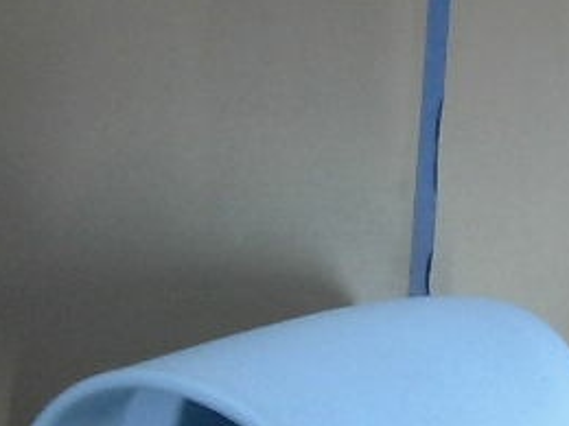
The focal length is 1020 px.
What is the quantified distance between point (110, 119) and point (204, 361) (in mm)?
53

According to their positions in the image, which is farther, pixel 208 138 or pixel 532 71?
pixel 532 71

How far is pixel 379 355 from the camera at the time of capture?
17.1 cm

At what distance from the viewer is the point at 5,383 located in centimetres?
18.2

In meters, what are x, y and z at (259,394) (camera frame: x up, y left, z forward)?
(-0.026, 0.004, 0.151)

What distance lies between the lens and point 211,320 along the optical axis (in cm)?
21.4

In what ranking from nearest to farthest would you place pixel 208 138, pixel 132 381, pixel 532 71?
1. pixel 132 381
2. pixel 208 138
3. pixel 532 71

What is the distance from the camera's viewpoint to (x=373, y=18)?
9.45 inches

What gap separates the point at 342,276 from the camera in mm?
243

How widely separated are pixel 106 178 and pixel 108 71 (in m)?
0.019

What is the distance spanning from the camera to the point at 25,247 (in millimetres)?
181

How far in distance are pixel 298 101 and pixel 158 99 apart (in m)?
0.038

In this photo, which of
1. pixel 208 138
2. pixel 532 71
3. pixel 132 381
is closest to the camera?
pixel 132 381

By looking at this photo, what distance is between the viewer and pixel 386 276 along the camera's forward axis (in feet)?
0.838

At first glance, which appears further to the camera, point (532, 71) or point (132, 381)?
point (532, 71)

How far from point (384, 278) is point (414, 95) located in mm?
47

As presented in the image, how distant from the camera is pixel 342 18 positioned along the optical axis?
0.232 metres

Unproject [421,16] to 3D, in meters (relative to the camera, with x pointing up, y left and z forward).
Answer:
(0.049, -0.034, 0.254)

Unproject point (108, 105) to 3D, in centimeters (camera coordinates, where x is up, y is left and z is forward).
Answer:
(1.9, 3.1, 19.0)

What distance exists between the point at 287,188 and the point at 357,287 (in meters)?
0.036

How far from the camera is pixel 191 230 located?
207 millimetres

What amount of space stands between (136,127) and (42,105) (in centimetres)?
2.0

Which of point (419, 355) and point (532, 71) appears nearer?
point (419, 355)
